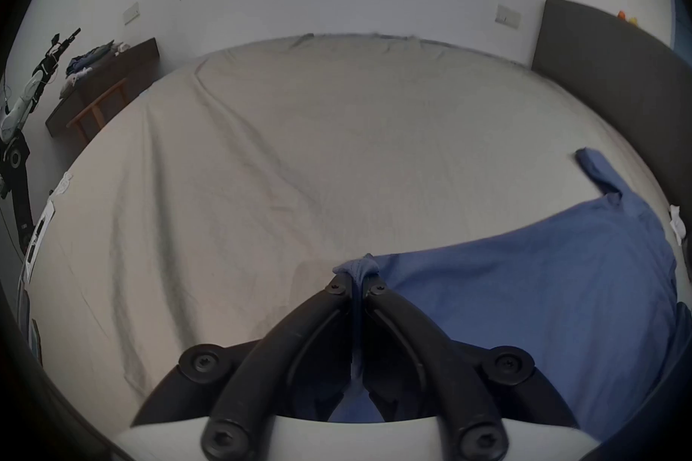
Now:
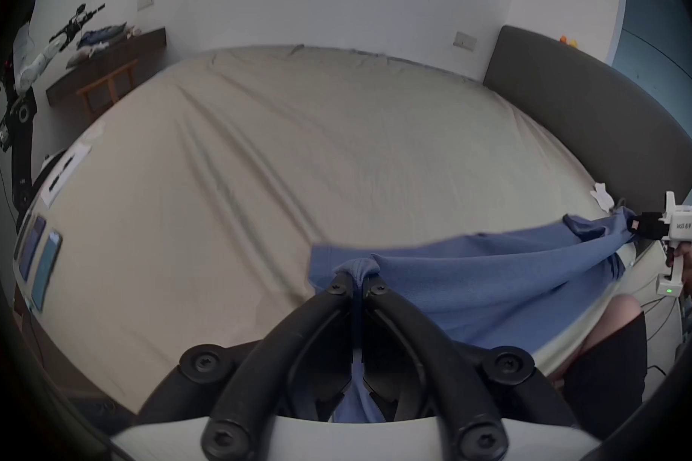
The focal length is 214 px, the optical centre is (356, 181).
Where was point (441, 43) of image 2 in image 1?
[480, 21]
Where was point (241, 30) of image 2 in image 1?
[237, 27]
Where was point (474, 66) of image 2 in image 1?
[520, 47]
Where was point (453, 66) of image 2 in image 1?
[496, 48]
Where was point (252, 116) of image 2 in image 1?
[198, 168]
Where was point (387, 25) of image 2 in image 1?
[414, 1]
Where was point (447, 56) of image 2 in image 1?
[490, 36]
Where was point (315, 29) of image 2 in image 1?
[325, 13]
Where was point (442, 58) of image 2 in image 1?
[484, 38]
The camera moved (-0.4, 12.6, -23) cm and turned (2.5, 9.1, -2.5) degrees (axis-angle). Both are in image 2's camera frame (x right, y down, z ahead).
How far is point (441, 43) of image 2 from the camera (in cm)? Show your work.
Same point in image 1: (480, 21)
Lens distortion: too large to triangulate
Depth: about 115.6 cm
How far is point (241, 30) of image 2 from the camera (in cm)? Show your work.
Same point in image 1: (237, 27)
Lens distortion: too large to triangulate
Depth: about 95.0 cm
